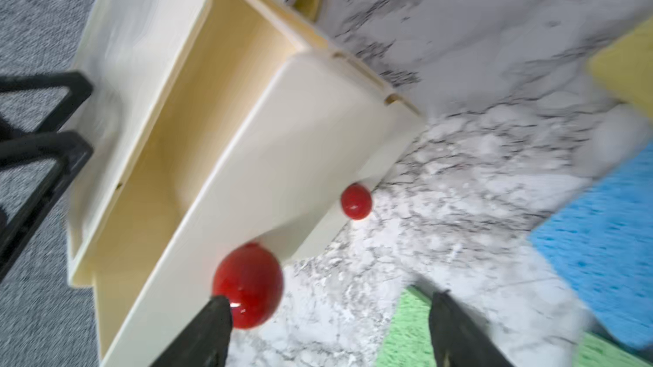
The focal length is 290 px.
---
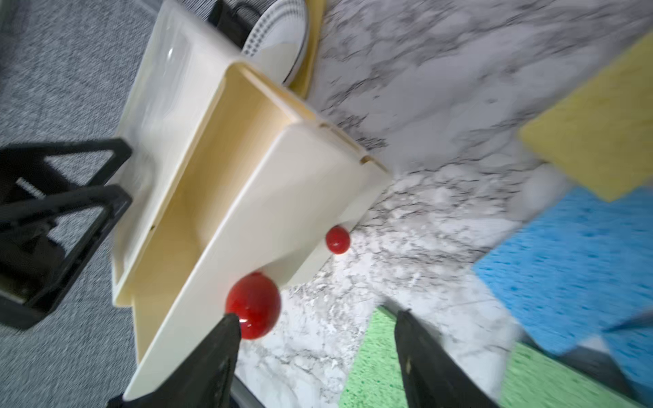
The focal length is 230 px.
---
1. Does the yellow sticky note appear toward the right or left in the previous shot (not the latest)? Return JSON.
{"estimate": "right"}
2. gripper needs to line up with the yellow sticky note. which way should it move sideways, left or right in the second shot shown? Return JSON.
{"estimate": "right"}
